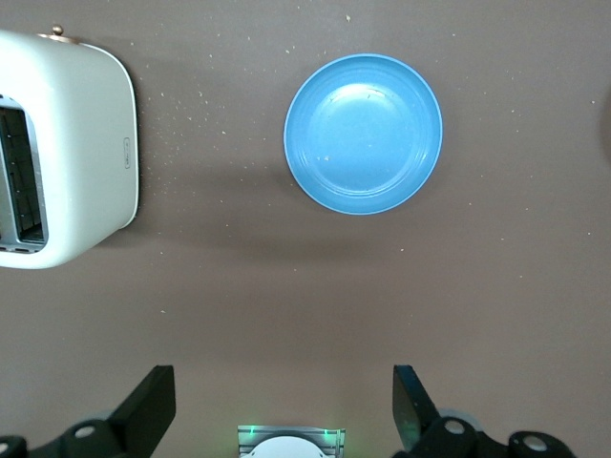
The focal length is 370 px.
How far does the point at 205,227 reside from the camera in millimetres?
531

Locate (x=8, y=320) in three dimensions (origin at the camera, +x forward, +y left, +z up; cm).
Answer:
(58.4, 47.9, -13.9)

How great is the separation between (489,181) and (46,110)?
51.7 cm

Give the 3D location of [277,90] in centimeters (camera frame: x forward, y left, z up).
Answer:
(46.6, 4.0, 18.1)

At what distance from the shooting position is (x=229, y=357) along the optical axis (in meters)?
0.61

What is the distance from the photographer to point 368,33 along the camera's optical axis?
17.49 inches

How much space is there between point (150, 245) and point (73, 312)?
18.2cm

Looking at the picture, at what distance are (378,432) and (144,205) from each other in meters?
0.56

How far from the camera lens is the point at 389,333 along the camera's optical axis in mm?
597

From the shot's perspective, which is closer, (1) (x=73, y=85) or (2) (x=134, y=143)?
(1) (x=73, y=85)

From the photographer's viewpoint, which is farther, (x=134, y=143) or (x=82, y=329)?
(x=82, y=329)

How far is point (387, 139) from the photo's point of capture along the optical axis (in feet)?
1.58

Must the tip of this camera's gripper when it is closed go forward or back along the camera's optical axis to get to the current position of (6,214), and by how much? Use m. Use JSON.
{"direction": "forward", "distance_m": 0.190}

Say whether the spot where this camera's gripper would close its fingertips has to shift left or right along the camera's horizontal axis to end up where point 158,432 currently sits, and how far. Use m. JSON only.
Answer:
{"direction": "left", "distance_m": 0.045}

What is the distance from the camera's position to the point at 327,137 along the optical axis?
481 millimetres

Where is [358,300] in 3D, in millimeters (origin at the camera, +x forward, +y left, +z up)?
(575, -77, -104)

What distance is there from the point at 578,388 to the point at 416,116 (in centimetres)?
56.3

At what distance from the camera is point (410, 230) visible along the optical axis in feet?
1.75

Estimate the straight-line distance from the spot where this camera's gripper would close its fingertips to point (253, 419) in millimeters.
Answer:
577

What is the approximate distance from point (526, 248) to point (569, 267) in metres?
0.08

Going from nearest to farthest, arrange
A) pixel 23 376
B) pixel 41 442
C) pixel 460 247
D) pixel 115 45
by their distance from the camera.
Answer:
pixel 115 45
pixel 460 247
pixel 23 376
pixel 41 442

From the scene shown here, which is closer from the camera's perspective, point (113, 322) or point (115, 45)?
point (115, 45)

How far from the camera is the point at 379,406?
65.3 centimetres

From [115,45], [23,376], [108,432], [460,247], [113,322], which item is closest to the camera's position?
[108,432]

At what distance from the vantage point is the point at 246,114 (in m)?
0.48

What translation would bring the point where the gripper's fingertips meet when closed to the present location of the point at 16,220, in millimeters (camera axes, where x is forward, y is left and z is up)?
(198, 278, 74)

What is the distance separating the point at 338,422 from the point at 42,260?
1.772 ft
